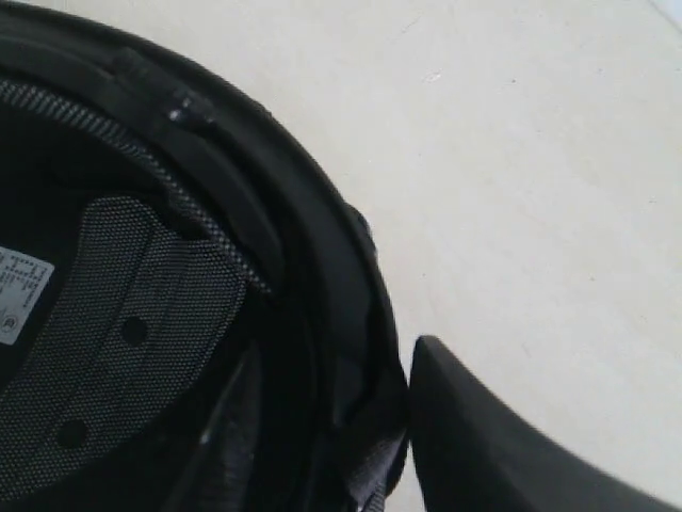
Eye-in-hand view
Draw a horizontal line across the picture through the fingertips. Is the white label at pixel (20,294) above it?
Yes.
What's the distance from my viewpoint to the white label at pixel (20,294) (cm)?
Roughly 22.6 cm.
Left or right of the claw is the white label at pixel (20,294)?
Left.
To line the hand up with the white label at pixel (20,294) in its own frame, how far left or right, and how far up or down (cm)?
13.4 cm left, then 3.2 cm down.
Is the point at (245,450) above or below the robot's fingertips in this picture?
Below.
